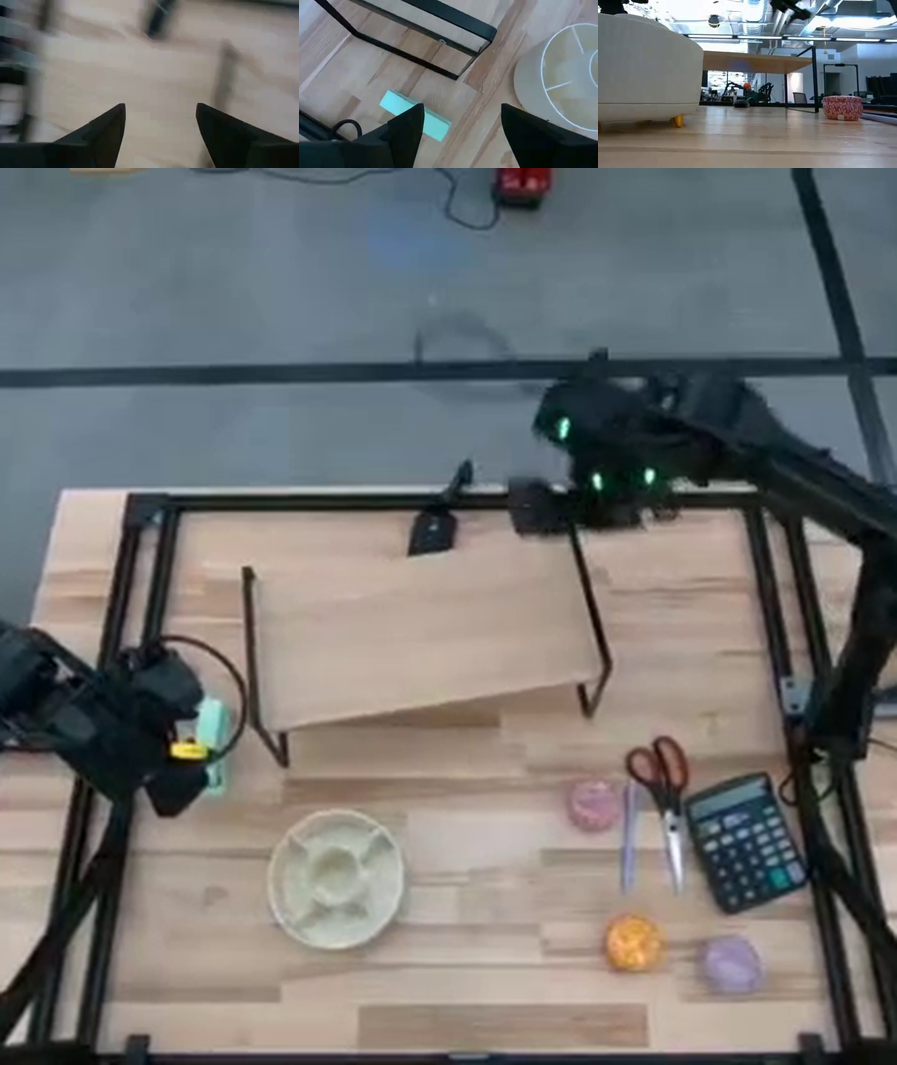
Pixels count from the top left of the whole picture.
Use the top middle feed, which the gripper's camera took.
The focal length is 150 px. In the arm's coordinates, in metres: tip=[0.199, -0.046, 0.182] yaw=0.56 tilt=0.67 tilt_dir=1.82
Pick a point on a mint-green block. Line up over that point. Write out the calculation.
Mint-green block: at (435, 126)
Going straight down, the gripper lands at: (438, 120)
Gap right in the picture ≈ -0.003 m
Gap up in the picture ≈ -0.009 m
Picture right, in the arm's axes = (cos(yaw), sin(yaw)) = (cos(0.56), sin(0.56)) = (0.847, 0.531)
Picture up, in the arm's axes = (-sin(yaw), cos(yaw)) = (-0.531, 0.847)
Move = gap right * picture right + gap up * picture up = -0.003 * (0.847, 0.531) + (-0.009) * (-0.531, 0.847) = (0.002, -0.009) m
Target = tip + move = (0.199, -0.046) + (0.002, -0.009) = (0.201, -0.055) m
Distance to move = sqrt(0.002^2 + (-0.009)^2) = 0.009 m
Lined up before the move (within 0.02 m)? 0.009 < 0.02, so yes
